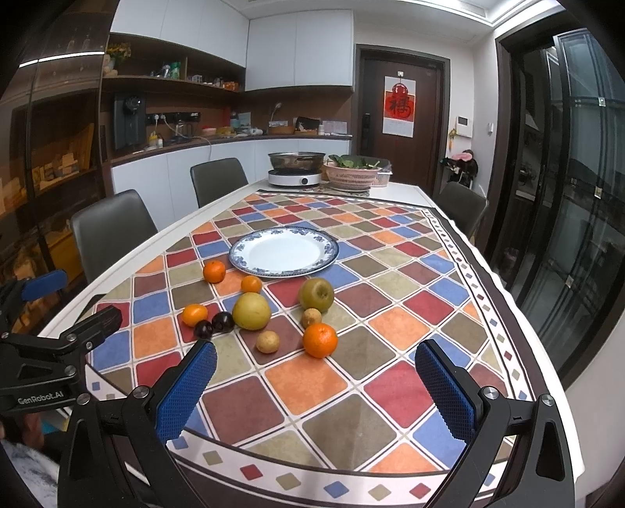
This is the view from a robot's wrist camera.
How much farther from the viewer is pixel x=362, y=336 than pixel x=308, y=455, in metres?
0.132 metres.
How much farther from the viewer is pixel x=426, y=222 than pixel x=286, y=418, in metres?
0.495 metres.
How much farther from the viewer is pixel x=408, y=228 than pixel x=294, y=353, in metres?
0.361 metres.
